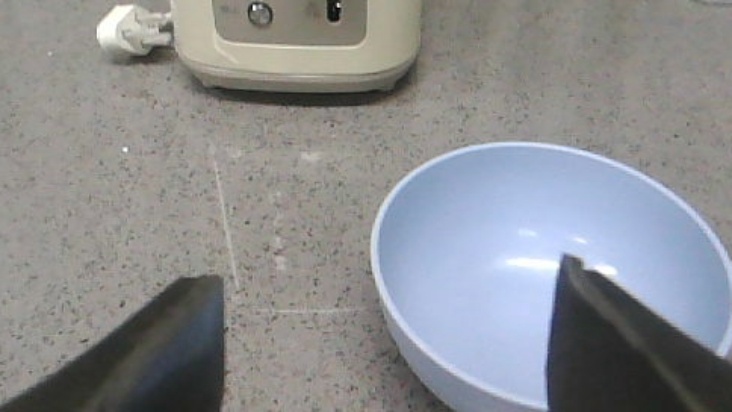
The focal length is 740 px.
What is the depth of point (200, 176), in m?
0.394
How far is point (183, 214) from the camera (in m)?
0.370
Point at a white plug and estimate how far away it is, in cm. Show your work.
Location: (130, 31)
Edge pixels: (134, 5), (134, 55)
Span in the image = 55 - 5 = 50 px
Real span ≈ 3.2 cm
Depth = focal length × real span / span in the image = 740 × 3.2 / 50 = 47.4 cm
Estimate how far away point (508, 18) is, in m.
0.548
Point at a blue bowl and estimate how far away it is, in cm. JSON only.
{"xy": [472, 234], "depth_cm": 33.5}
